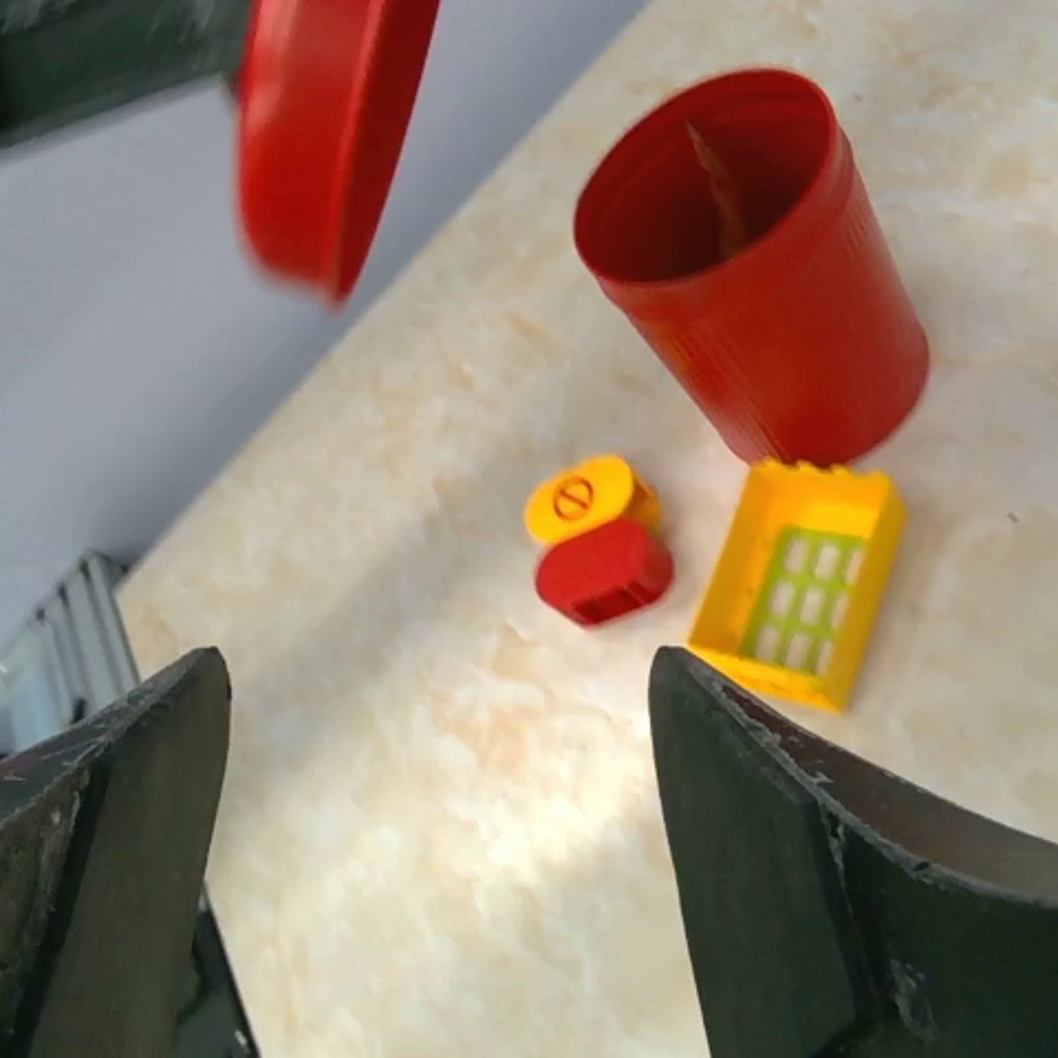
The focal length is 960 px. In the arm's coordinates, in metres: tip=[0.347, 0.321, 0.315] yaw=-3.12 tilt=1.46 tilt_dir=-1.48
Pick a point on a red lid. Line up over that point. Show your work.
Red lid: pixel (331, 49)
Going straight down, the gripper lands at: (881, 940)
Gap right in the picture ≈ 0.009 m (as if seen from straight overhead; perspective puts the point's pixel left of the landing spot)
Gap up in the picture ≈ 0.095 m
Picture right, in the arm's axes = (cos(yaw), sin(yaw)) = (cos(-3.12), sin(-3.12)) = (-1.000, -0.022)
Picture up, in the arm's axes = (-sin(yaw), cos(yaw)) = (0.022, -1.000)
Move = gap right × picture right + gap up × picture up = 0.009 × (-1.000, -0.022) + 0.095 × (0.022, -1.000) = (-0.007, -0.095) m
New position = tip + move = (0.347, 0.321) + (-0.007, -0.095) = (0.340, 0.226) m
Distance to move = √((-0.007)² + (-0.095)²) = 0.095 m
Lined up already (within 0.02 m)? 0.095 ≥ 0.02, so no
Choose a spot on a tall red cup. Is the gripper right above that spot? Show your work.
Tall red cup: pixel (779, 329)
Going straight down, the gripper lands at: (881, 940)
Gap right in the picture ≈ 0.035 m (as if seen from straight overhead; perspective puts the point's pixel left of the landing spot)
Gap up in the picture ≈ 0.199 m
Picture right, in the arm's axes = (cos(yaw), sin(yaw)) = (cos(-3.12), sin(-3.12)) = (-1.000, -0.022)
Picture up, in the arm's axes = (-sin(yaw), cos(yaw)) = (0.022, -1.000)
Move = gap right × picture right + gap up × picture up = 0.035 × (-1.000, -0.022) + 0.199 × (0.022, -1.000) = (-0.031, -0.200) m
New position = tip + move = (0.347, 0.321) + (-0.031, -0.200) = (0.316, 0.121) m
Distance to move = √((-0.031)² + (-0.200)²) = 0.202 m
Lined up (within 0.02 m)? 0.202 ≥ 0.02, so no
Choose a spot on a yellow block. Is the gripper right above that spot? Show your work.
Yellow block: pixel (598, 490)
Going straight down, the gripper lands at: (881, 940)
Gap right in the picture ≈ -0.081 m
Gap up in the picture ≈ 0.217 m
Picture right, in the arm's axes = (cos(yaw), sin(yaw)) = (cos(-3.12), sin(-3.12)) = (-1.000, -0.022)
Picture up, in the arm's axes = (-sin(yaw), cos(yaw)) = (0.022, -1.000)
Move = gap right × picture right + gap up × picture up = -0.081 × (-1.000, -0.022) + 0.217 × (0.022, -1.000) = (0.086, -0.215) m
New position = tip + move = (0.347, 0.321) + (0.086, -0.215) = (0.433, 0.106) m
Distance to move = √(0.086² + (-0.215)²) = 0.232 m
Lined up (within 0.02 m)? 0.232 ≥ 0.02, so no
